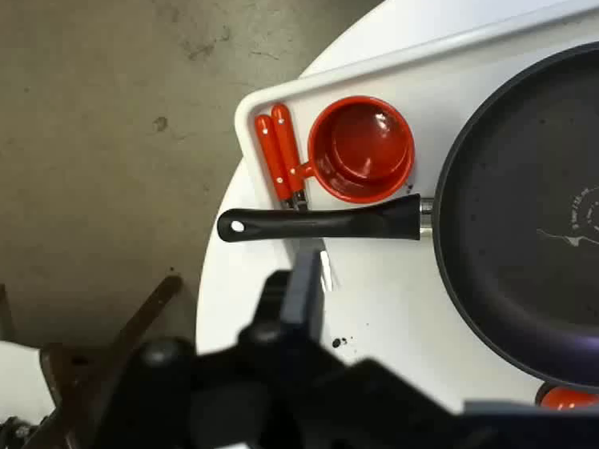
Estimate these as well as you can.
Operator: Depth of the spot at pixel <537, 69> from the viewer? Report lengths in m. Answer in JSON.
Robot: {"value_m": 0.475}
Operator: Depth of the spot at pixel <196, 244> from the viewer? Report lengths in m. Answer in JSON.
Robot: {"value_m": 1.765}
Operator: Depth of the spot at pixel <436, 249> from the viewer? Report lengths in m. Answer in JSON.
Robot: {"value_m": 0.548}
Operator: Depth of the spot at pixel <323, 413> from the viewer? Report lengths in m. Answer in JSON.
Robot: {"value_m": 0.093}
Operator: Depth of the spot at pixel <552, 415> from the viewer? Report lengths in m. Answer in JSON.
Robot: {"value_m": 0.095}
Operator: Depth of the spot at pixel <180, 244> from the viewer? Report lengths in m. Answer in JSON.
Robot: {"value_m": 1.779}
